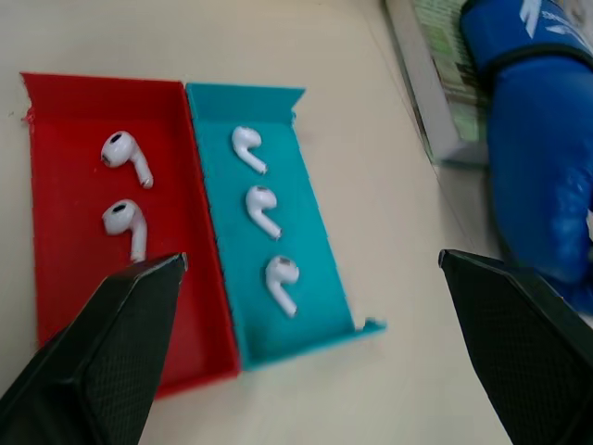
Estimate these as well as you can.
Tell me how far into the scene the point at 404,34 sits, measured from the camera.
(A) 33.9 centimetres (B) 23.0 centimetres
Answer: (A)
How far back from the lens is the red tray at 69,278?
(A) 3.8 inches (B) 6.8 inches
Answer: (B)
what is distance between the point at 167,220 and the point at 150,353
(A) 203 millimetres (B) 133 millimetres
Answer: (B)
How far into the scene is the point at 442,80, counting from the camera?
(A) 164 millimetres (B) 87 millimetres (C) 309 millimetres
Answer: (C)
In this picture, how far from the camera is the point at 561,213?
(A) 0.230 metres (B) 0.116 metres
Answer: (A)
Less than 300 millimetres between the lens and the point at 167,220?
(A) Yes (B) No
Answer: (A)
